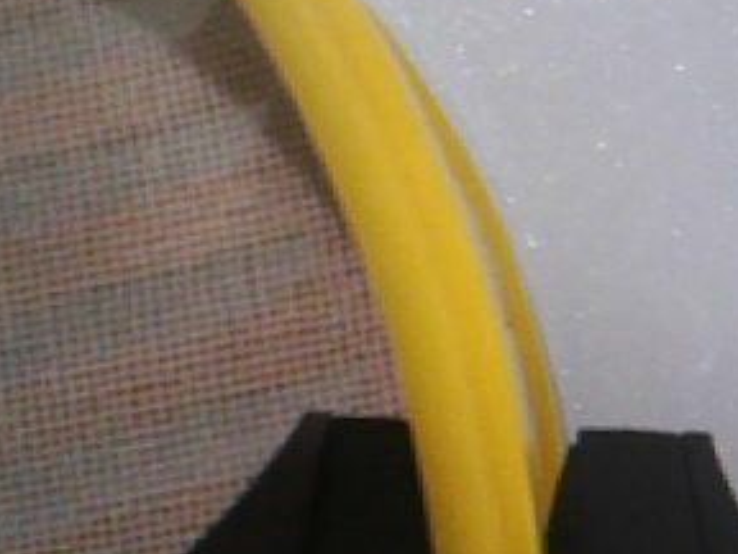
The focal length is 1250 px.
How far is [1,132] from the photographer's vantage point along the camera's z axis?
0.531 feet

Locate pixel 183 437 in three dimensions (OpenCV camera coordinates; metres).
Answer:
(-0.022, 0.019, 0.154)

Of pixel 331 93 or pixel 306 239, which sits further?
pixel 306 239

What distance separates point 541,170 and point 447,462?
7.5 centimetres

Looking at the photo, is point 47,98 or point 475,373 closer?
point 475,373

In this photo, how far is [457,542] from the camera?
92 millimetres

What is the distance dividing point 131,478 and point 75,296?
0.076 ft

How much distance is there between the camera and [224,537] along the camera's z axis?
0.094 m

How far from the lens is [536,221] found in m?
0.162

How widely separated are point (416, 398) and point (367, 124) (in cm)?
2.2

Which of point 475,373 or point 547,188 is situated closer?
point 475,373

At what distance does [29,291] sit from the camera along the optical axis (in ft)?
0.524

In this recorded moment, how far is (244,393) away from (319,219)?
2.3cm

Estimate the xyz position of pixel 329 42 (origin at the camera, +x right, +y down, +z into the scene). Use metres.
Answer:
(-0.003, -0.019, 0.102)

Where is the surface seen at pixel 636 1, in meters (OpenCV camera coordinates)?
(0.035, -0.036, 0.162)

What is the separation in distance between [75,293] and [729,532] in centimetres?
9.1

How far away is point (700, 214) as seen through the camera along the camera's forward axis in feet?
0.521

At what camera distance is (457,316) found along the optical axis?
0.097 meters

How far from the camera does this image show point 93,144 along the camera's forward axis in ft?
0.524

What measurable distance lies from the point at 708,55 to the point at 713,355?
0.129 feet

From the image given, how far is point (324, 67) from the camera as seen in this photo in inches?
3.98
